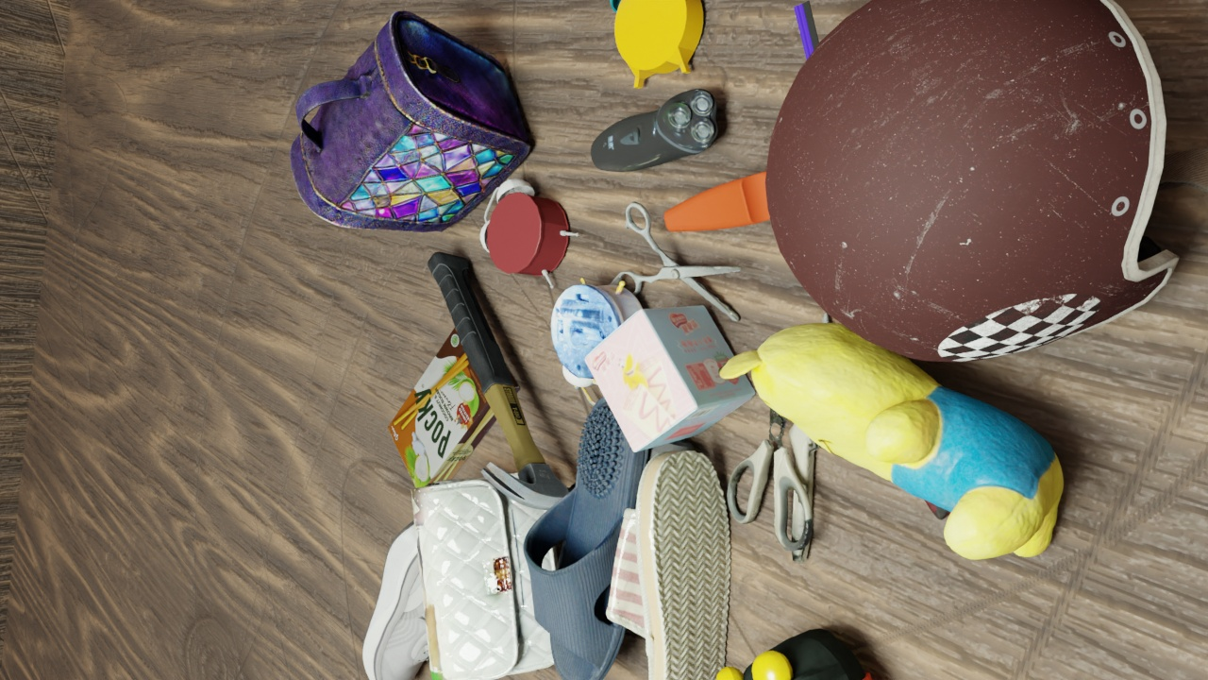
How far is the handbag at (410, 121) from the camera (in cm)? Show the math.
Opposite edges: (315, 213), (493, 57)
True size parallel to the image plane ~ 24.9 cm
Size in the image = sqrt((493 - 315)**2 + (213 - 57)**2) = 237 px
Focal length ~ 870 px
Depth = focal length * true size / size in the image = 870 * 24.9 / 237 = 91.4 cm
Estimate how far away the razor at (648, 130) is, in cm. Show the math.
Opposite edges: (594, 166), (716, 111)
True size parallel to the image plane ~ 12.0 cm
Size in the image = sqrt((716 - 594)**2 + (166 - 111)**2) = 134 px
Depth = focal length * true size / size in the image = 870 * 12.0 / 134 = 77.9 cm
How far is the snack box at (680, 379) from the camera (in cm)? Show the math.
Opposite edges: (608, 407), (725, 339)
True size parallel to the image plane ~ 11.4 cm
Size in the image = sqrt((725 - 608)**2 + (407 - 339)**2) = 135 px
Depth = focal length * true size / size in the image = 870 * 11.4 / 135 = 73.5 cm
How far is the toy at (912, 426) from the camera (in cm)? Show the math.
Opposite edges: (771, 334), (1049, 543)
True size parallel to the image plane ~ 22.6 cm
Size in the image = sqrt((1049 - 771)**2 + (543 - 334)**2) = 348 px
Depth = focal length * true size / size in the image = 870 * 22.6 / 348 = 56.5 cm
